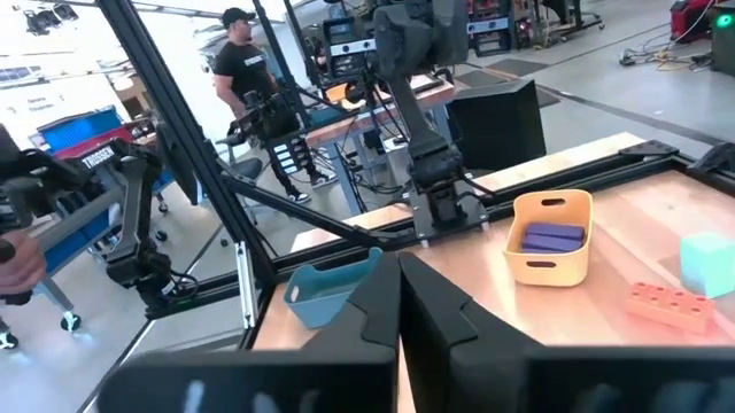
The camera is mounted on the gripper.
| less depth (point (146, 155) vs the yellow tray at (551, 239)) | the yellow tray at (551, 239) |
| point (72, 219) depth estimate | 298 cm |
| estimated depth of point (455, 129) | 264 cm |
| point (548, 327) observed depth | 41 cm |
| point (485, 153) depth value | 257 cm |
| more distant of point (602, 225) / point (718, 134) | point (718, 134) |
